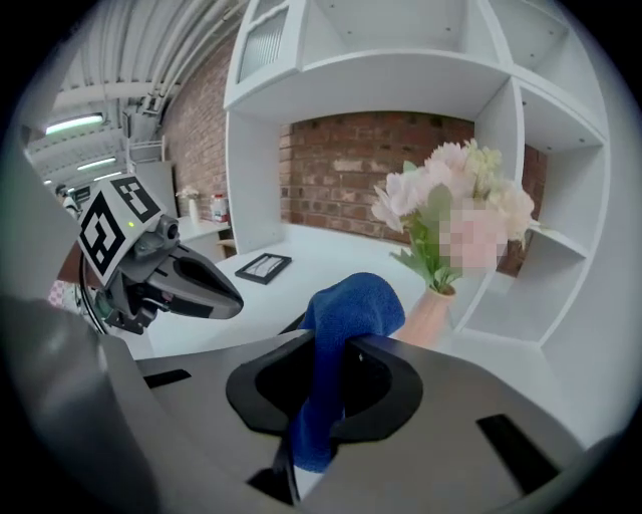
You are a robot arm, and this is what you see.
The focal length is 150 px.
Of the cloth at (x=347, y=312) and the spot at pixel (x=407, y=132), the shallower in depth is the cloth at (x=347, y=312).
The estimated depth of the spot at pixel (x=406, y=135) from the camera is 39.1 cm.
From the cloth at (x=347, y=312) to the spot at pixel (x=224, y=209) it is 114.1 cm.
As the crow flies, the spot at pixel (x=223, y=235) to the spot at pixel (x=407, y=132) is 117.5 cm.
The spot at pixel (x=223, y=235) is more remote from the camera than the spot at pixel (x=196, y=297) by 82.2 cm.
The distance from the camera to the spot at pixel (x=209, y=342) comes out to 20.5 cm.
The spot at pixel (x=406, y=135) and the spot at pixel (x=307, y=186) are 43.6 cm apart.
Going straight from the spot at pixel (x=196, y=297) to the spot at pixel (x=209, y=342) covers 16.9 cm.
